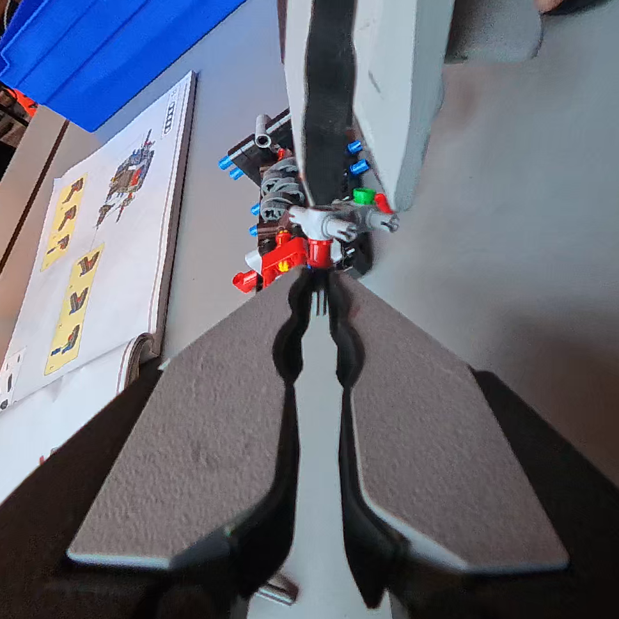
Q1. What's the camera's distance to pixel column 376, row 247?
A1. Looking through the camera, pixel column 376, row 247 is about 21.9 centimeters away.

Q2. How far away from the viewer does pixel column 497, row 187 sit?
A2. In this image, the depth of pixel column 497, row 187 is roughly 19.3 centimeters.

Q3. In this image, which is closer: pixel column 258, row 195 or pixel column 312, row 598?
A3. Between pixel column 258, row 195 and pixel column 312, row 598, the one closer to the camera is pixel column 312, row 598.

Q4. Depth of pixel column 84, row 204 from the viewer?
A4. The distance from the camera to pixel column 84, row 204 is 45.8 centimeters.

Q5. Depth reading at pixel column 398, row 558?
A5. Pixel column 398, row 558 appears at a camera distance of 6.8 centimeters.

